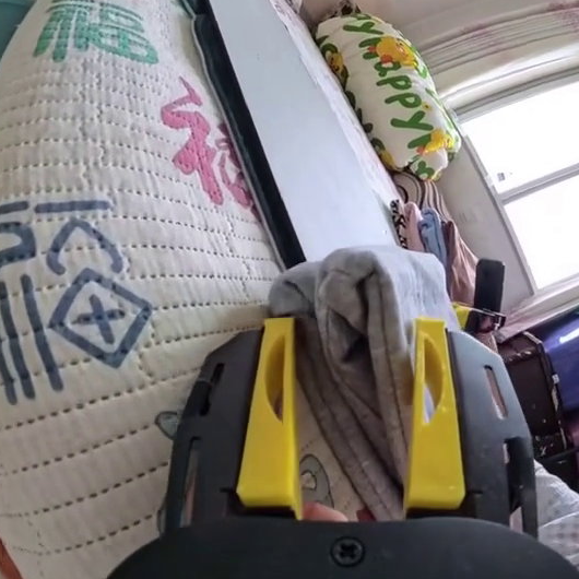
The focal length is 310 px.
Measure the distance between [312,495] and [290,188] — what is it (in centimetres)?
21.4

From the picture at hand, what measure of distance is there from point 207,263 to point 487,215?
6.675ft

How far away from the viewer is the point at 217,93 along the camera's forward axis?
232 mm

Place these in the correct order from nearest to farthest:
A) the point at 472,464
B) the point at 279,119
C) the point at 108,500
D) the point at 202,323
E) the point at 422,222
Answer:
the point at 472,464 → the point at 108,500 → the point at 202,323 → the point at 279,119 → the point at 422,222

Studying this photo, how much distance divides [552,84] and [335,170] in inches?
101.33

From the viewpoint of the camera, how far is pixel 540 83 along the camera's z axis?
1.501 m

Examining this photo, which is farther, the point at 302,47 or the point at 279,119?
the point at 302,47

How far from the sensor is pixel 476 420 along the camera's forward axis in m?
0.066

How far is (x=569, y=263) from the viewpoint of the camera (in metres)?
1.508

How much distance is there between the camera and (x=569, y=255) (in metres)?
1.508

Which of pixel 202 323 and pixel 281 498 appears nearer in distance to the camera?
pixel 281 498

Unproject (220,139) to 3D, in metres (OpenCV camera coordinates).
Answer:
(-0.055, -0.110, 0.213)

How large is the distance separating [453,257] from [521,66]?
6.643ft

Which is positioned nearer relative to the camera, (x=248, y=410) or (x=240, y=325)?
(x=248, y=410)

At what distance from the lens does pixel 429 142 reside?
133.4 cm

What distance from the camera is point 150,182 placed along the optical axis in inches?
5.71

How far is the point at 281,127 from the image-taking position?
0.940 feet

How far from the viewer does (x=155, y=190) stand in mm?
146

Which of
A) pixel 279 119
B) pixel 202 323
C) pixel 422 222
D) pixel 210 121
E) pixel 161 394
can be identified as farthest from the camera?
pixel 422 222

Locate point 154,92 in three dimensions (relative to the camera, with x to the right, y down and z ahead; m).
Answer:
(-0.092, -0.125, 0.170)

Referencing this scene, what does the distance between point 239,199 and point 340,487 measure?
18.9 cm

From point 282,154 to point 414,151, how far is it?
1.395 metres

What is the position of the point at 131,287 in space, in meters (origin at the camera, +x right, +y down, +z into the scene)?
(-0.064, -0.001, 0.118)
